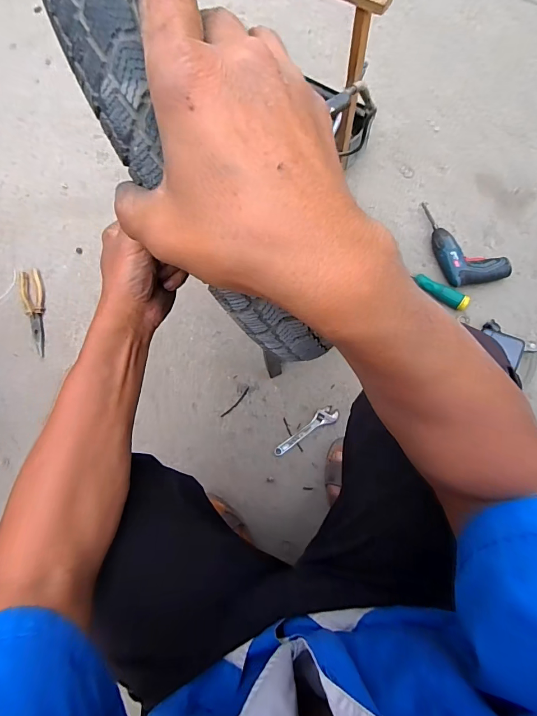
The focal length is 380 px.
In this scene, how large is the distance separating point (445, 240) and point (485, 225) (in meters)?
0.097

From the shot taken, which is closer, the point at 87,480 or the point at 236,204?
the point at 236,204

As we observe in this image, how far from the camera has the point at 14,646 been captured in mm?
241

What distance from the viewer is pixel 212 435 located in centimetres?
72.9

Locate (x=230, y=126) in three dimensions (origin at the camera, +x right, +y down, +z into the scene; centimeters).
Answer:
(-1.4, -8.5, 13.8)

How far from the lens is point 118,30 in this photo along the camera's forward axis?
161 mm

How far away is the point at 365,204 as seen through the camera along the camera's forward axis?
0.771 meters

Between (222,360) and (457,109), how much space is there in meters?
0.701

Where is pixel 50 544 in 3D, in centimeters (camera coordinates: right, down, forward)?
(-17.5, 15.0, 30.2)

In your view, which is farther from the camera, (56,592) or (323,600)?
(323,600)

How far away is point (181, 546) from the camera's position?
425 millimetres

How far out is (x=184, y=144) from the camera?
0.143 m

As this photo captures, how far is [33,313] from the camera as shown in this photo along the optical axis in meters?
0.776

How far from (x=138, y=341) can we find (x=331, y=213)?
0.852 feet

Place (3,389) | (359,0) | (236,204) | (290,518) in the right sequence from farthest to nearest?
(3,389)
(290,518)
(359,0)
(236,204)

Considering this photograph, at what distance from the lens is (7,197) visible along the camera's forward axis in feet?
2.709

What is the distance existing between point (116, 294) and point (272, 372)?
1.372ft

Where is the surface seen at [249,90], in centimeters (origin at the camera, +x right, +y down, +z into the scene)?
(-0.7, -10.1, 14.2)

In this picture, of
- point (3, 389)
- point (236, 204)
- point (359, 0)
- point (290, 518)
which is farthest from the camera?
point (3, 389)

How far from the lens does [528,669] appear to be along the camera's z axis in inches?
7.55

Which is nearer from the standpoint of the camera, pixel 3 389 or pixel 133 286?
pixel 133 286

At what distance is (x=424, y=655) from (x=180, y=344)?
2.031 feet

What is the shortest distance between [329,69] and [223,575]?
3.177ft
